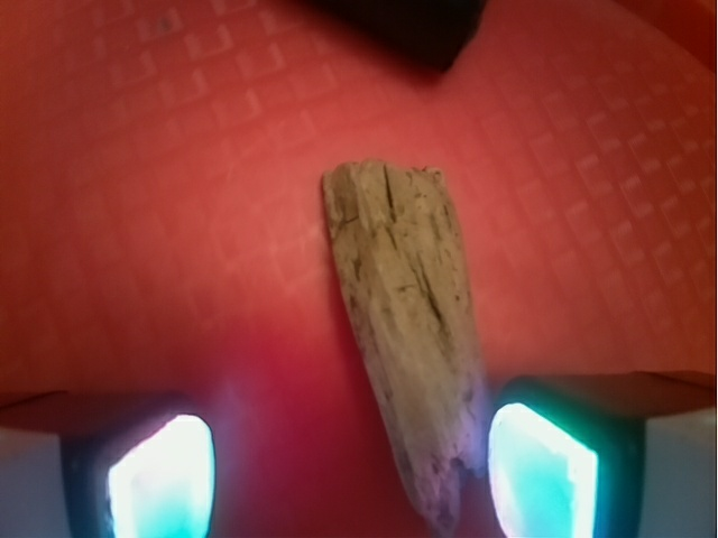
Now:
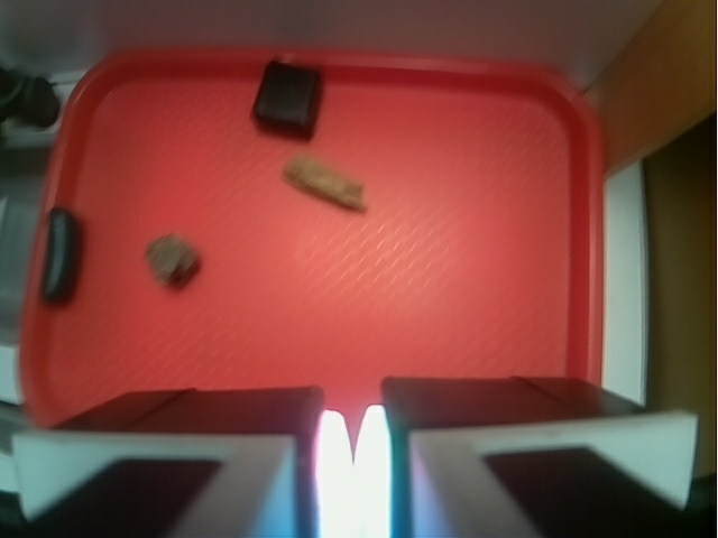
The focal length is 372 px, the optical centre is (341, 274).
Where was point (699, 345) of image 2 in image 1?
out of view
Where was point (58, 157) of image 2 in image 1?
out of view
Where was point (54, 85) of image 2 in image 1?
out of view
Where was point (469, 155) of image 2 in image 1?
out of view
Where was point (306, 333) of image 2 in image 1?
out of view
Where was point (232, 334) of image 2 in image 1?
out of view
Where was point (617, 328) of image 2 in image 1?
out of view
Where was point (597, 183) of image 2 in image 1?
out of view
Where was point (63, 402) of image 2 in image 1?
out of view
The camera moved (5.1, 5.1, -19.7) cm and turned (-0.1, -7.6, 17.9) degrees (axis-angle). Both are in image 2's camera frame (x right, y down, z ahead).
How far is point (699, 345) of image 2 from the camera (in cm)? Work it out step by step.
In image 1: out of view, so can't triangulate
Depth ~ 21.3 cm
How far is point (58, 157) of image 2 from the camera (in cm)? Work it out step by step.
In image 1: out of view, so can't triangulate
Depth ~ 28.2 cm
